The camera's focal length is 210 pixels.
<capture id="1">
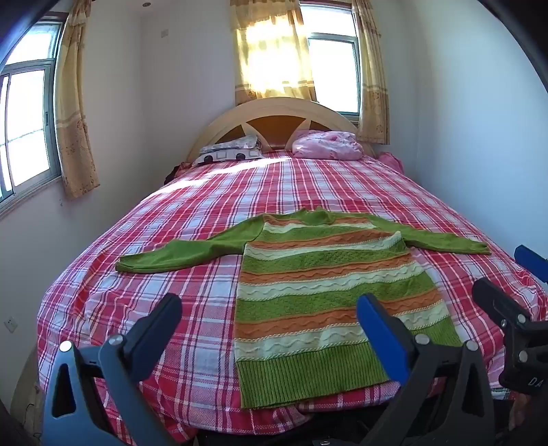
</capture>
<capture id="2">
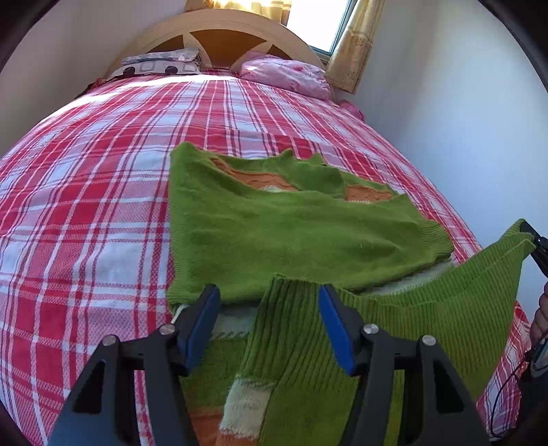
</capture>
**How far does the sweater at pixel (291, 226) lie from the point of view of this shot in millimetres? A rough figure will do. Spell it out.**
One hundred ninety-eight millimetres.

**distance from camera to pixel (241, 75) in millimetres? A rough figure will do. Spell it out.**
One thousand nineteen millimetres.

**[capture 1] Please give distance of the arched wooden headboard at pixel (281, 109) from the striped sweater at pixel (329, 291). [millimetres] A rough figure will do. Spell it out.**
One thousand eight hundred thirty-three millimetres.

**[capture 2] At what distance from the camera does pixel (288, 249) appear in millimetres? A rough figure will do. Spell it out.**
One hundred seventy-six millimetres.

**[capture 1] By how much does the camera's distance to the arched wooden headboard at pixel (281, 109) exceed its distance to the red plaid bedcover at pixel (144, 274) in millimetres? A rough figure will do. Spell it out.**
One thousand two hundred fifty-three millimetres.

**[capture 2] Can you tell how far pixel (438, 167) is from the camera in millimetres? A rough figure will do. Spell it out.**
One thousand one hundred eighty-one millimetres.

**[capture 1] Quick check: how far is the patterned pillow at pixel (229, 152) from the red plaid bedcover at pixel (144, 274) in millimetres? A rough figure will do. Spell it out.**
One thousand four hundred twenty-two millimetres.

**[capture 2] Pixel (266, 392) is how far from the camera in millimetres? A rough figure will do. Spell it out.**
One hundred millimetres.

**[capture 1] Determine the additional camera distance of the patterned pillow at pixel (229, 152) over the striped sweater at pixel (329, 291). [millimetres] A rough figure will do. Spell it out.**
One thousand two hundred eighty-three millimetres.

